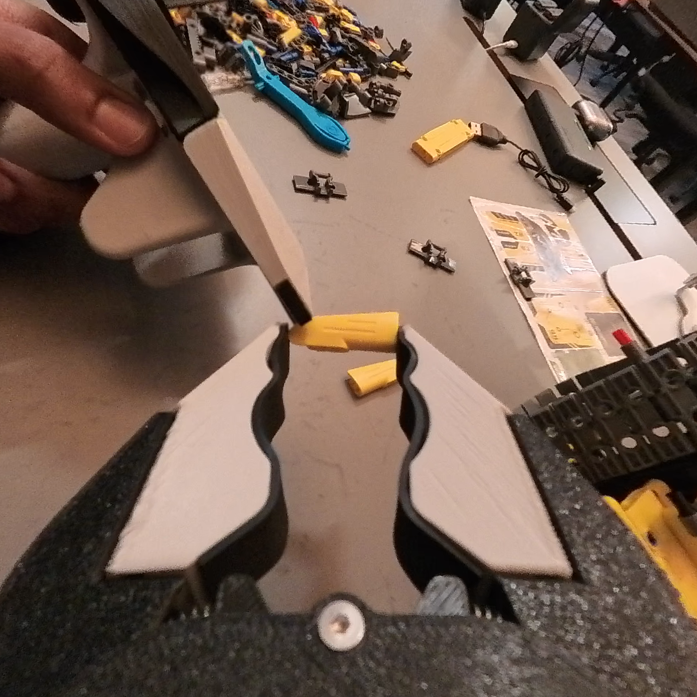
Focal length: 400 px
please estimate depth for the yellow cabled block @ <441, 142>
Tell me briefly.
Around 370 mm.
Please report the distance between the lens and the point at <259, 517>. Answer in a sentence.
The camera is 68 mm from the point at <259, 517>.
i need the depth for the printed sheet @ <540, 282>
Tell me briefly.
Estimated at 336 mm.
